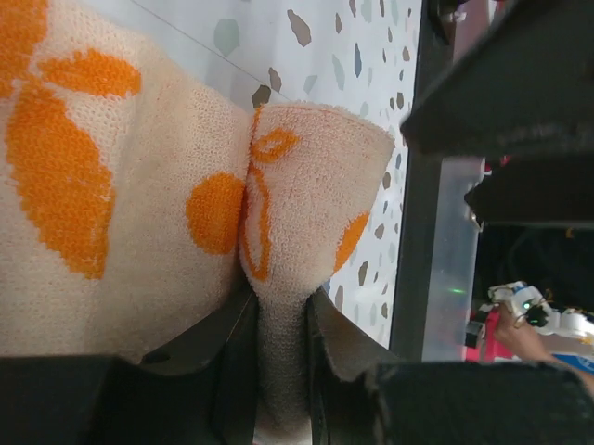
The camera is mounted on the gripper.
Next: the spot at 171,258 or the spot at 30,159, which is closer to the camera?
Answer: the spot at 30,159
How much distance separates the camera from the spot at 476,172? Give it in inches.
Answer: 26.8 inches
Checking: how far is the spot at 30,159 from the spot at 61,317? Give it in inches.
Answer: 1.4 inches
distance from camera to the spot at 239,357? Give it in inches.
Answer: 3.9 inches
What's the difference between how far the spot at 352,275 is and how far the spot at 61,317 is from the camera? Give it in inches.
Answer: 6.4 inches
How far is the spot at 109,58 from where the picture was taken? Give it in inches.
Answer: 3.1 inches
